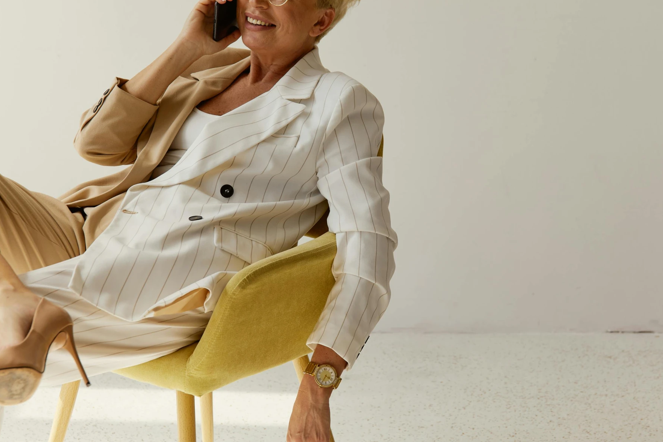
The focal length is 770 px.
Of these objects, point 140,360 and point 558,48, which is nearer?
point 140,360

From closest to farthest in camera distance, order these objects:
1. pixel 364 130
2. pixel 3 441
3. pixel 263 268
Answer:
pixel 263 268 < pixel 364 130 < pixel 3 441

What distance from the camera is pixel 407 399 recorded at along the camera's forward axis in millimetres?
2567

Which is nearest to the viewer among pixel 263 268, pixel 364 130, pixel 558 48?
pixel 263 268

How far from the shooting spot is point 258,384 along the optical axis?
107 inches

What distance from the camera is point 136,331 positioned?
1.46 metres

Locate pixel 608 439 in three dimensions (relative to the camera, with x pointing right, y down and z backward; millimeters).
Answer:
(798, 628, -2225)

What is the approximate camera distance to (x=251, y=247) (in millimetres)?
1651

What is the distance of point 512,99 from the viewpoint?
10.2ft

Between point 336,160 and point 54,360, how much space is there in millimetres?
690

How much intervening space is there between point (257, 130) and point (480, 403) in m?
1.31

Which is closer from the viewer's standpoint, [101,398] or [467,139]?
[101,398]

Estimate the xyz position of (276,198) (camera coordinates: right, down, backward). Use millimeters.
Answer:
(-119, -50, -1697)

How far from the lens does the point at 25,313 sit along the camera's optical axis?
1210 millimetres

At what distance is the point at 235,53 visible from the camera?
6.77 feet

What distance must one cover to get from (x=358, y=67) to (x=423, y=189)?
57 cm

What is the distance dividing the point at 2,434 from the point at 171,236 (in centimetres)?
117

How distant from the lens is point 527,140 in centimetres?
314

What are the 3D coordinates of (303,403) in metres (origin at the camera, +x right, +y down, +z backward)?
(-0.05, 0.34, -1.47)

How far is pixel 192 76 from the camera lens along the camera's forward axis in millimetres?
1951

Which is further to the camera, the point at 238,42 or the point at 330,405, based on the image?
the point at 238,42

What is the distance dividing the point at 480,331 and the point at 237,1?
6.45 feet

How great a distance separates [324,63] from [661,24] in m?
1.37
